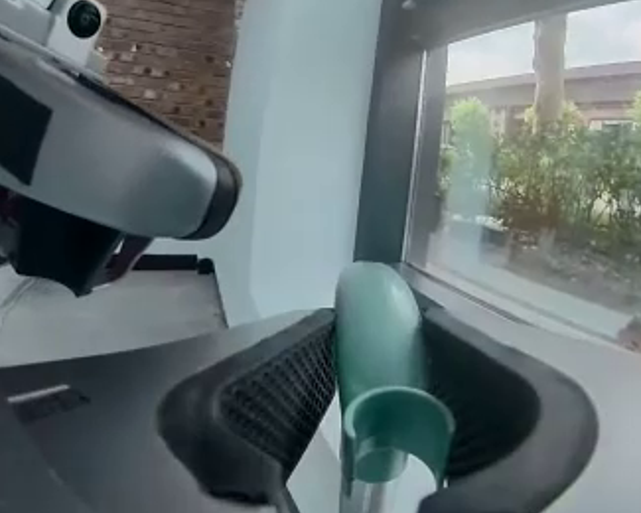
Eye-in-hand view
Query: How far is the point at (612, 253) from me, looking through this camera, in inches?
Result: It's roughly 13.0 in from the lens.
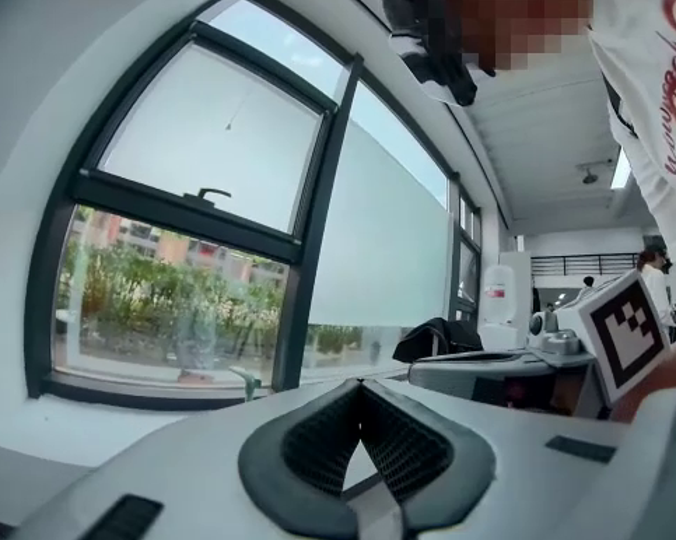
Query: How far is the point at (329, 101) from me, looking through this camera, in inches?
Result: It's roughly 40.1 in from the lens.
